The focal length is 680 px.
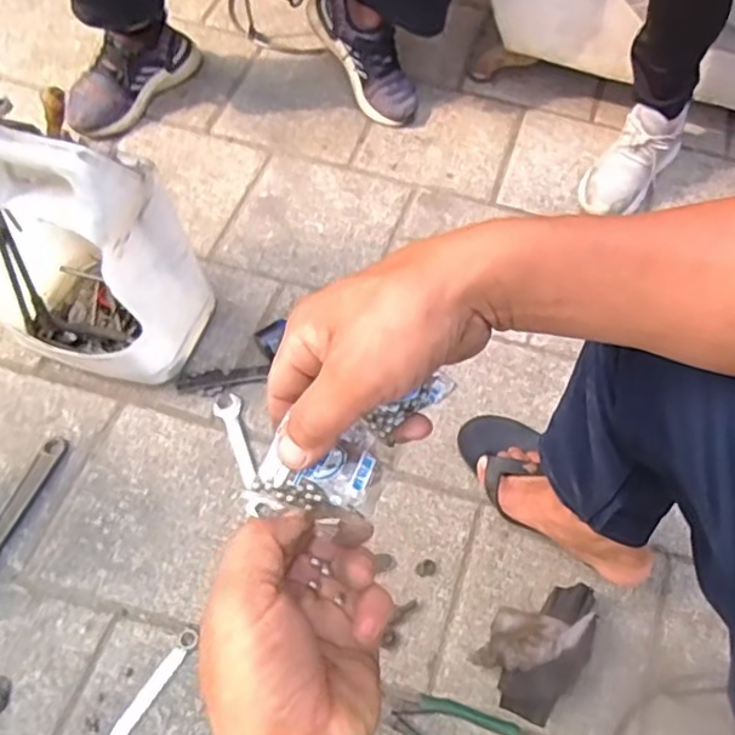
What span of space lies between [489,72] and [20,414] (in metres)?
0.928

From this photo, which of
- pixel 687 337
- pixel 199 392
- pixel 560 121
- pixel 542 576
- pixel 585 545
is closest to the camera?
pixel 687 337

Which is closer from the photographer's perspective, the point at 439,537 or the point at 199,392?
the point at 439,537

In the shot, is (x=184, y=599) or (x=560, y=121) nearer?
(x=184, y=599)

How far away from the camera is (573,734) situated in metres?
0.698

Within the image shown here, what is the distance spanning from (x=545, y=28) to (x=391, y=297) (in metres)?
0.978

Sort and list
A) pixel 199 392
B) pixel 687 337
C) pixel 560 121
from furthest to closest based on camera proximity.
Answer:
1. pixel 560 121
2. pixel 199 392
3. pixel 687 337

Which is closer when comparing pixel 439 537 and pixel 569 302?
pixel 569 302

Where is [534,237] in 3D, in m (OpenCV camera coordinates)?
(0.082, -0.060, 0.314)

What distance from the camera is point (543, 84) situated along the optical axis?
1206mm

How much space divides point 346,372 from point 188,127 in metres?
1.064

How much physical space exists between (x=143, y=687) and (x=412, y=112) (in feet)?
3.070

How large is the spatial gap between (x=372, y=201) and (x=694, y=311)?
846 mm

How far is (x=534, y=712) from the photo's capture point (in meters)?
0.687

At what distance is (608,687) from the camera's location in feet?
2.333

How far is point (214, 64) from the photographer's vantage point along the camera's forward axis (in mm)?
1363

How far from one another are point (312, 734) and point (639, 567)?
1.659 feet

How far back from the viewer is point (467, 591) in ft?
2.573

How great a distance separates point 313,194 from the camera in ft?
3.707

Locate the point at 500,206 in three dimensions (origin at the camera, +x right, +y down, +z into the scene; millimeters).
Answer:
(227, -257, 1095)

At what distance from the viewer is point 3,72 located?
1.409 m

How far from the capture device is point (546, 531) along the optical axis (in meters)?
0.750

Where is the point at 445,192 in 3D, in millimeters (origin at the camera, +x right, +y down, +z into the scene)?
(140, -279, 1113)
